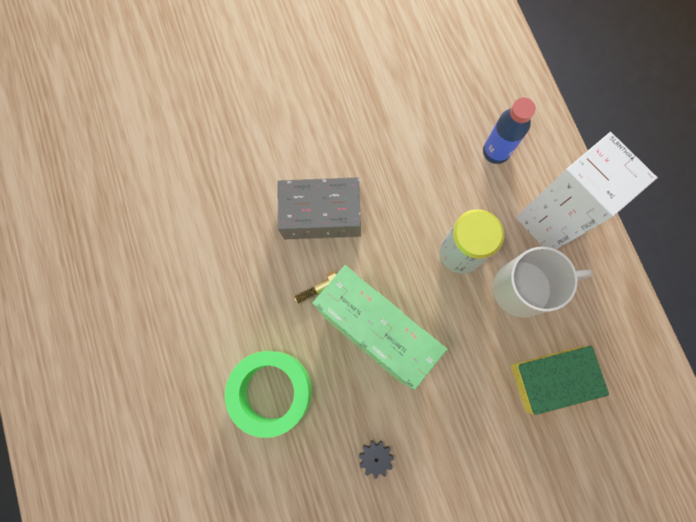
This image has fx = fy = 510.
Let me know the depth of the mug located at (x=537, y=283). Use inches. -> 29.8 inches.
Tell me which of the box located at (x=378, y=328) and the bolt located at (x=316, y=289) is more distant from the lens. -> The bolt.
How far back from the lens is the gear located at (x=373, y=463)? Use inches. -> 27.5 inches.
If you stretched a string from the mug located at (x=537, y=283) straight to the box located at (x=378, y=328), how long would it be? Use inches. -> 12.6 inches.
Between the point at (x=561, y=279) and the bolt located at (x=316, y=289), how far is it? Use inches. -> 13.7 inches.
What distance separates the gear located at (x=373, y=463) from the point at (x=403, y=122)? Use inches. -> 20.5 inches.
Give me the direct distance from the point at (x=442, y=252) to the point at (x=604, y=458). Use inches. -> 14.4 inches.
